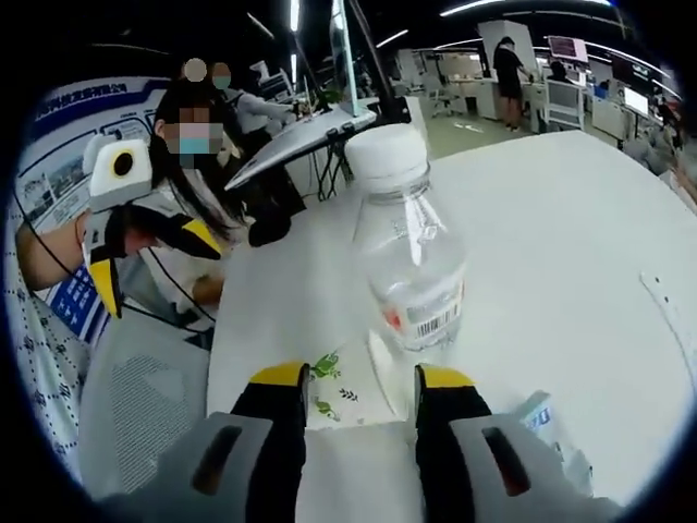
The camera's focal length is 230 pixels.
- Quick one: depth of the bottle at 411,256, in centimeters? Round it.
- 10 centimeters from the camera.
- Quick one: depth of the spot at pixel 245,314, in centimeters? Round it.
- 30 centimeters from the camera.
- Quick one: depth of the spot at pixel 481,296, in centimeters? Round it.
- 21 centimeters from the camera.
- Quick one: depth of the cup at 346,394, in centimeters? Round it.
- 13 centimeters from the camera.
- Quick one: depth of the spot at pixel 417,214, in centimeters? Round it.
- 9 centimeters from the camera.
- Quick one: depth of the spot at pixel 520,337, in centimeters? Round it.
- 16 centimeters from the camera.
